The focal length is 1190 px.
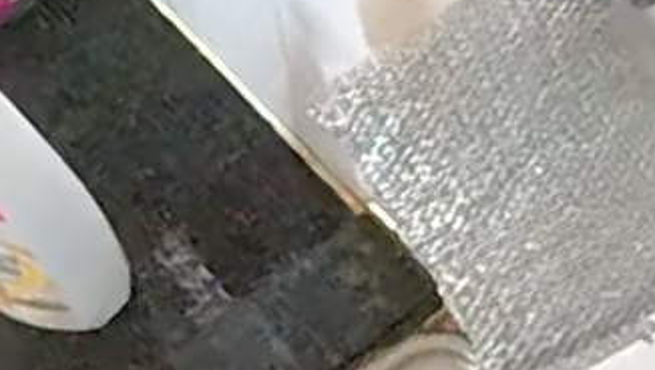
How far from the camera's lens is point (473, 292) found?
1.133 ft

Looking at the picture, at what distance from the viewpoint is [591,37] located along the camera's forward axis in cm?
34.9

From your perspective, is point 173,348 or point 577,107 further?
point 173,348

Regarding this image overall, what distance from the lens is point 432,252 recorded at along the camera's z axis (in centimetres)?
34.9

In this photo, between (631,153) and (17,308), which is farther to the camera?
(17,308)

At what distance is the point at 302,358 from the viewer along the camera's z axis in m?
0.698

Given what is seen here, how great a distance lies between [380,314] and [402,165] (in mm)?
356

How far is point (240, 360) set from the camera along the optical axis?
70.3 centimetres

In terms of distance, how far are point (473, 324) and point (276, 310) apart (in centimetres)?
38.2

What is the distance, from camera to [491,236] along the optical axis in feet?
1.128

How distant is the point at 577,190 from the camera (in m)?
0.339

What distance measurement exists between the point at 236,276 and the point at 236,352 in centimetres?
5.2

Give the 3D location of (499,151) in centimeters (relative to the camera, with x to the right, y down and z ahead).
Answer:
(5.0, -1.0, 34.6)

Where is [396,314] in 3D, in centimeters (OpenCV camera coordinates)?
(4.1, 7.6, 69.8)

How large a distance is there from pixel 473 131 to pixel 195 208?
43.9 cm

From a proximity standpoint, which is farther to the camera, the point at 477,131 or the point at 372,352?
the point at 372,352

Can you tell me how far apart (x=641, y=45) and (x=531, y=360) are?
0.103 m

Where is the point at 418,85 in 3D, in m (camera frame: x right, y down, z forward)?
(0.028, -0.030, 0.357)

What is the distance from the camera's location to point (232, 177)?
77.7cm

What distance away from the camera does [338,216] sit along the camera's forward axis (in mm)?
746

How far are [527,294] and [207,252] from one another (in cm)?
42.5
